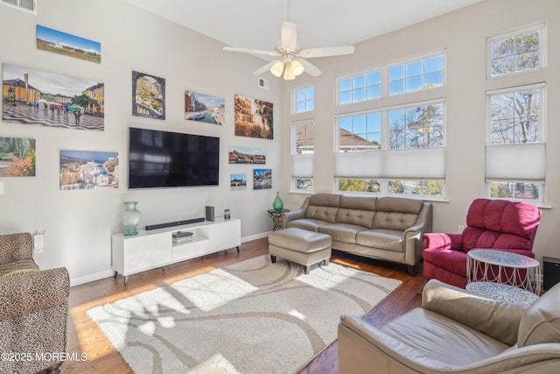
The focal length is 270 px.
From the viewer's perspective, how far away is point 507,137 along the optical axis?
12.1 ft

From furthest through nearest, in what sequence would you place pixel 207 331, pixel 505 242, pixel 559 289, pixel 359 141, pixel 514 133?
pixel 359 141
pixel 514 133
pixel 505 242
pixel 207 331
pixel 559 289

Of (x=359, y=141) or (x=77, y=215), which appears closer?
(x=77, y=215)

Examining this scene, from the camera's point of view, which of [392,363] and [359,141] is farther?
[359,141]

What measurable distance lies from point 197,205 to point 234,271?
144cm

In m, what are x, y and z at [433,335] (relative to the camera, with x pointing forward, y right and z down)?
(1.53, 0.86, 0.83)

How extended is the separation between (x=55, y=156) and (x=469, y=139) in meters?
5.39

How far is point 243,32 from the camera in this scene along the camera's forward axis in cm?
456

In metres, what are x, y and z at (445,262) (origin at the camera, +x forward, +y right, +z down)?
(3.12, 1.89, 0.86)

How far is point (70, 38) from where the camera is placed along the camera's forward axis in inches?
129

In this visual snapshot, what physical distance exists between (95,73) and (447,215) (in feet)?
17.3

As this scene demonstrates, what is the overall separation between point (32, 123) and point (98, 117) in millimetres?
657

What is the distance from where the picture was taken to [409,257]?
3633mm

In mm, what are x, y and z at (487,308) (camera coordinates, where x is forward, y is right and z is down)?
(1584, 1203, 704)

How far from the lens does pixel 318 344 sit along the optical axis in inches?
86.0

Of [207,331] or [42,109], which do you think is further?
[42,109]

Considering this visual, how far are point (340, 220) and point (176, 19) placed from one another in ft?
13.7

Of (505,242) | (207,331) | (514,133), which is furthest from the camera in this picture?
(514,133)

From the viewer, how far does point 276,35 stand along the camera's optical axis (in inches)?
182

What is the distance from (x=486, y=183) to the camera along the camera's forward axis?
3803 millimetres

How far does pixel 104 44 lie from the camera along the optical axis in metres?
3.55

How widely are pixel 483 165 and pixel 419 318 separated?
3071 millimetres

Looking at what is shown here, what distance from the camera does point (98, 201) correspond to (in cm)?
357
